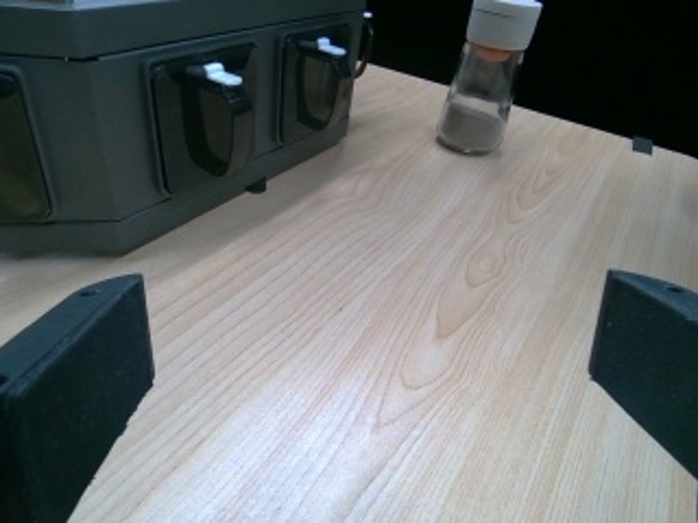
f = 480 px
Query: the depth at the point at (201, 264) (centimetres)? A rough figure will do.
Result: about 28 centimetres
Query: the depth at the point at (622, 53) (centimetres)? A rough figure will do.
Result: about 103 centimetres
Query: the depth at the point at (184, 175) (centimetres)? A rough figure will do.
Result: about 29 centimetres
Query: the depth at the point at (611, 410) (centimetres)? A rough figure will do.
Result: about 24 centimetres
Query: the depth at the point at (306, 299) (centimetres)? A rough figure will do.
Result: about 27 centimetres
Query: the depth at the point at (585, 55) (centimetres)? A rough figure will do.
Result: about 105 centimetres
